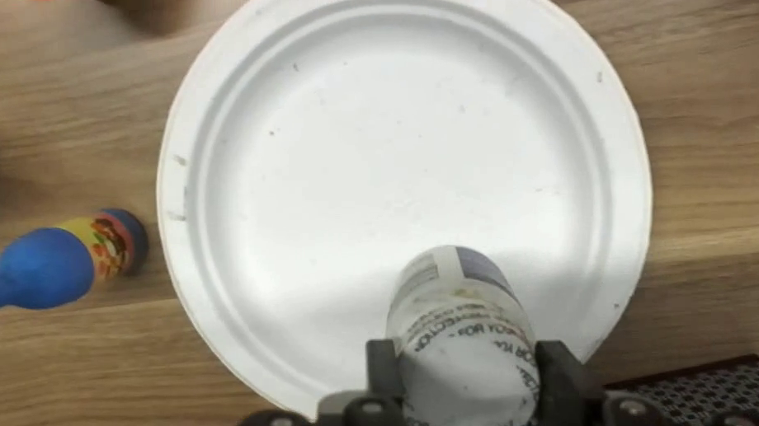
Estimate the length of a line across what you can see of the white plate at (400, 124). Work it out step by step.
True size ~ 21.5 cm
Edge pixels: (158, 205), (650, 205)
Size in pixels = 650 - 158 = 492 px
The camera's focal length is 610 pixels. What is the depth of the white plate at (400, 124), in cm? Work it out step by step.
Distance from the camera = focal length * true size / size in pixels = 610 * 21.5 / 492 = 26.7 cm
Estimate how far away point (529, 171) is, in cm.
27.2
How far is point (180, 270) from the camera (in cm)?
28.8
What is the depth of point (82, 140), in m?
0.295
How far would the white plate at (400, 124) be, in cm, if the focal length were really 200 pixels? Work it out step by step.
Distance from the camera = focal length * true size / size in pixels = 200 * 21.5 / 492 = 8.7 cm
